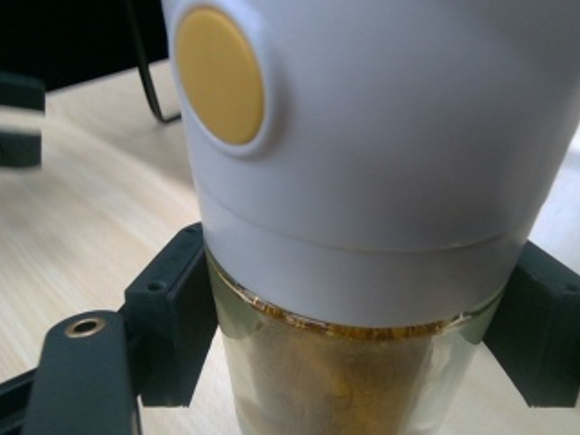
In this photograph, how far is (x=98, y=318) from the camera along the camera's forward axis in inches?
2.66

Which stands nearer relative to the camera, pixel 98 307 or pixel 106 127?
pixel 98 307

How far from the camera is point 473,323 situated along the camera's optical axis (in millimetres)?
70

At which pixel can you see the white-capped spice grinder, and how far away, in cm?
(361, 182), 4.9 cm

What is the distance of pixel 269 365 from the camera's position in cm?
7.5

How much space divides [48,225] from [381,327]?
0.39 meters

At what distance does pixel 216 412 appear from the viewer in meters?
0.23

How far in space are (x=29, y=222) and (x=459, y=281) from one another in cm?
41.4

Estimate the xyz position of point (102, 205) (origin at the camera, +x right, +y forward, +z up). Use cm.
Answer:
(-18.3, 39.2, 1.2)

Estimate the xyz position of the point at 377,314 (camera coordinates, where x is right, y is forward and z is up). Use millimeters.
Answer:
(14, 61, -15)

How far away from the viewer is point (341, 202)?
0.05 m

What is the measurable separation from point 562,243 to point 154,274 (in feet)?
1.13

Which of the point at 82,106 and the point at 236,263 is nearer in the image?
the point at 236,263

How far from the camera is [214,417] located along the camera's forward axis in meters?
0.22

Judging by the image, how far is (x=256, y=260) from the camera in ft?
0.21

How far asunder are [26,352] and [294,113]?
0.29 m

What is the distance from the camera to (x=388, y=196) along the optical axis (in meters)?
0.05

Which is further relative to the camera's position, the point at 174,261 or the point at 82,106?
the point at 82,106
